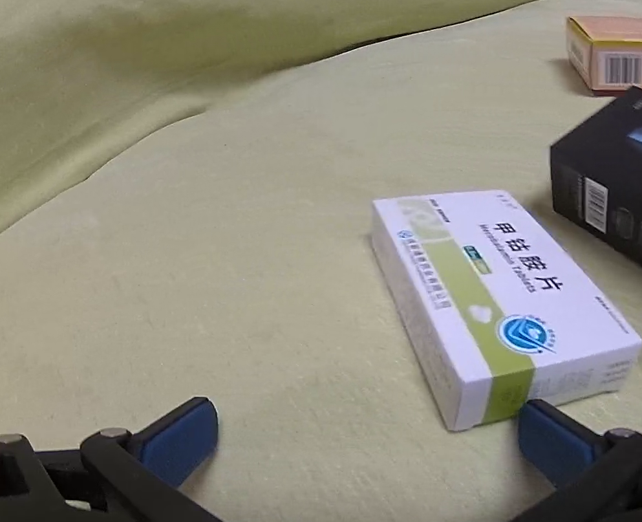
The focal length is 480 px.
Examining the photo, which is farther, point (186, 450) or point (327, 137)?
point (327, 137)

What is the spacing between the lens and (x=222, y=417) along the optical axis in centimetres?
17.8

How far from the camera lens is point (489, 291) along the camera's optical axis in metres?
0.168

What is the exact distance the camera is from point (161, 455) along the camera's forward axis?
0.112 meters

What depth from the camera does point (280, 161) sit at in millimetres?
337

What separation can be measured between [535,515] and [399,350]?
0.398 feet

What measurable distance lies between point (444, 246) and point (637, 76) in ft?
0.750

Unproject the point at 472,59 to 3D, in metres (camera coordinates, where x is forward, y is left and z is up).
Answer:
(0.410, -0.136, 0.189)

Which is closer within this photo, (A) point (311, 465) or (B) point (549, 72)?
(A) point (311, 465)

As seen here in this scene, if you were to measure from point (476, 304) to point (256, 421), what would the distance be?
9.1 centimetres

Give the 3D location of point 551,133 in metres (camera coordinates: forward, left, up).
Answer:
(0.278, -0.144, 0.083)

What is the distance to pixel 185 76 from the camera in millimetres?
461

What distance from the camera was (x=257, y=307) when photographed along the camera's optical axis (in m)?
0.222

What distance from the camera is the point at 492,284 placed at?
17.1 centimetres

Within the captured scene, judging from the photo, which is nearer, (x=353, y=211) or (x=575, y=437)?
(x=575, y=437)

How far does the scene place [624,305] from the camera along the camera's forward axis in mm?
180

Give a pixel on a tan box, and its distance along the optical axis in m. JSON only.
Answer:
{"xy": [638, 54], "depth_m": 0.265}

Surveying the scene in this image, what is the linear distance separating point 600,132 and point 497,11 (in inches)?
18.63
